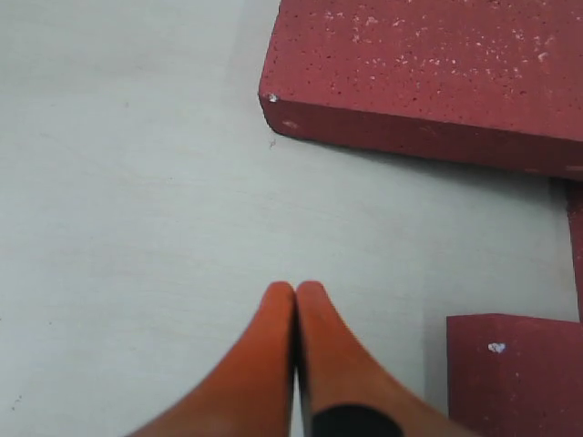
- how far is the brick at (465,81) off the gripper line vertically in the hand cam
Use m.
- up by 0.044 meters
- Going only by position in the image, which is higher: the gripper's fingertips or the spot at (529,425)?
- the gripper's fingertips
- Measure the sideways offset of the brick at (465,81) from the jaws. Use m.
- right by 0.097 meters
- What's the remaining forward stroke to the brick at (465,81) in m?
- 0.162 meters
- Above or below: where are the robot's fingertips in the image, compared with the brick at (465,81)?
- below
